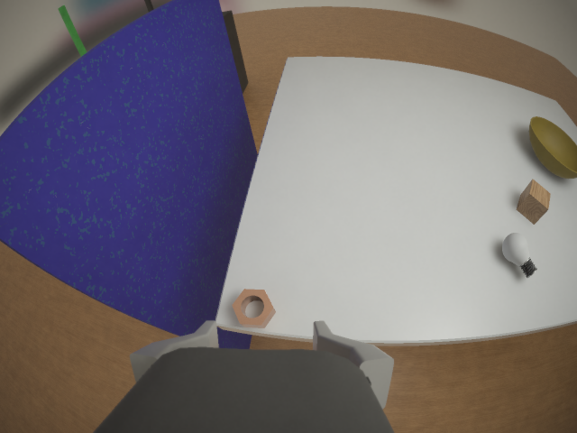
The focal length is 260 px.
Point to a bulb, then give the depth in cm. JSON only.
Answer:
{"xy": [518, 253], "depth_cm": 20.2}

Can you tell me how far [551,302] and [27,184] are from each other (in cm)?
53.2

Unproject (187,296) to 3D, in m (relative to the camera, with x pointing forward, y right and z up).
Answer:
(0.424, -0.175, -0.140)

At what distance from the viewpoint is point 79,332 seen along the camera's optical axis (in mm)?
873

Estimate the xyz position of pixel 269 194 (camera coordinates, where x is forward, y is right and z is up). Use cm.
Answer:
(30.5, -2.2, 2.6)

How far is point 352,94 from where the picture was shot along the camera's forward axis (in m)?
0.41

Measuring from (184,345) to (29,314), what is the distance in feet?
5.65

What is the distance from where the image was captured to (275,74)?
74.35 inches

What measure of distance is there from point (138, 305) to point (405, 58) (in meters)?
2.63

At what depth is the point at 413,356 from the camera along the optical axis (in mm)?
760

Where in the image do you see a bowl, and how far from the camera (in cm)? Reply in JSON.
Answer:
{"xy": [557, 148], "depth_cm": 29.7}

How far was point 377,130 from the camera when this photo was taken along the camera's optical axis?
0.35 m

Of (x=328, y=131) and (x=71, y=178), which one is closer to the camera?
(x=71, y=178)

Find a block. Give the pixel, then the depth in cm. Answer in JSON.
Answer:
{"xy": [534, 202], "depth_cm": 22.9}

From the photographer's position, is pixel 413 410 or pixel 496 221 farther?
pixel 413 410

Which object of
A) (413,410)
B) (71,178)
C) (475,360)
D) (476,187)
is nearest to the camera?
(71,178)

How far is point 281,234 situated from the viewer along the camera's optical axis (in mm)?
274

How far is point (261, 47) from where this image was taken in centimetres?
230.4

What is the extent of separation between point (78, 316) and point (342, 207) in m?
1.33

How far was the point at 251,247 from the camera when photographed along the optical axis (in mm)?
268

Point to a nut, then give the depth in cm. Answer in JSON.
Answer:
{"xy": [247, 299], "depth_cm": 22.7}
